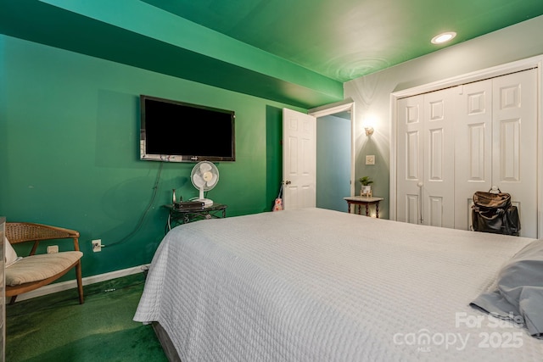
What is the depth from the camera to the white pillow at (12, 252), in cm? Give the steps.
Opposite edges: (6, 237), (7, 266)
Physical span across the view ≈ 21.7 cm
Apparent span = √((7 − 6)² + (266 − 237)²) = 29 px
Focal length ≈ 240 px
Depth = focal length × physical span ÷ apparent span = 240 × 21.7 ÷ 29 = 179.6 cm
